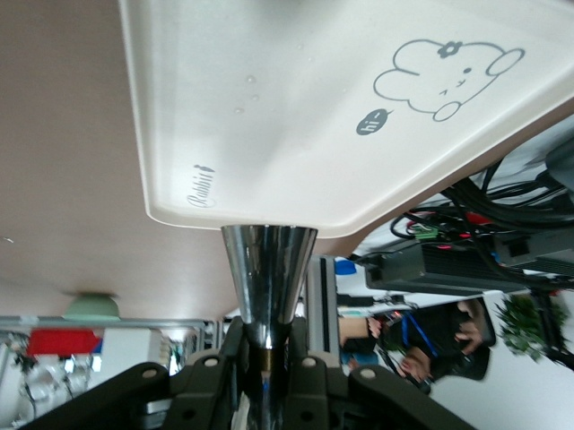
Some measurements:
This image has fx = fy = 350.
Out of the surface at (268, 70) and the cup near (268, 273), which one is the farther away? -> surface at (268, 70)
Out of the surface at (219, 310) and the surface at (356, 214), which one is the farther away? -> surface at (219, 310)
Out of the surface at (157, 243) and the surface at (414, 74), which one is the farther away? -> surface at (157, 243)
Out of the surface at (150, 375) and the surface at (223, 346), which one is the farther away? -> surface at (223, 346)
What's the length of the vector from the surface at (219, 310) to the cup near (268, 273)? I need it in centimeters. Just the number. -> 117.4
